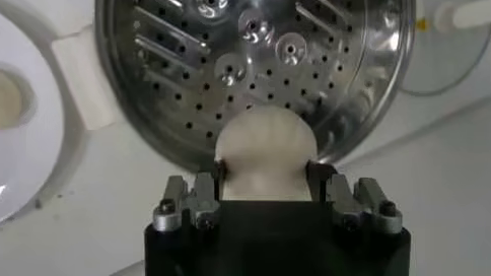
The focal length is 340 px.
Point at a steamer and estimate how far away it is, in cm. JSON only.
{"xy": [252, 14], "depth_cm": 35.7}
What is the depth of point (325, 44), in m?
0.390
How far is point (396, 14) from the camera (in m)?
0.354
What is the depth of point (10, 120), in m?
0.429
